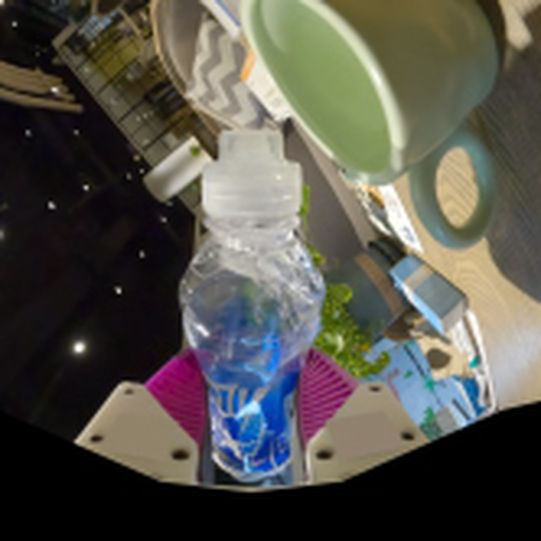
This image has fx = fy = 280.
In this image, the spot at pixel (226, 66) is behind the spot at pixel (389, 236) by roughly 43.3 centimeters.
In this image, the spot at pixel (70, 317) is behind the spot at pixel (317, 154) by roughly 116.3 centimeters.
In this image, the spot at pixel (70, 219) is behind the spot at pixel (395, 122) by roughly 296.8 centimeters.
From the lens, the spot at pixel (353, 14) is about 5.1 centimeters away.
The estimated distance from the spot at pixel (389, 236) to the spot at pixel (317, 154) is 92.7 centimeters.
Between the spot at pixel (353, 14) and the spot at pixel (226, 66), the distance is 105.0 centimeters.
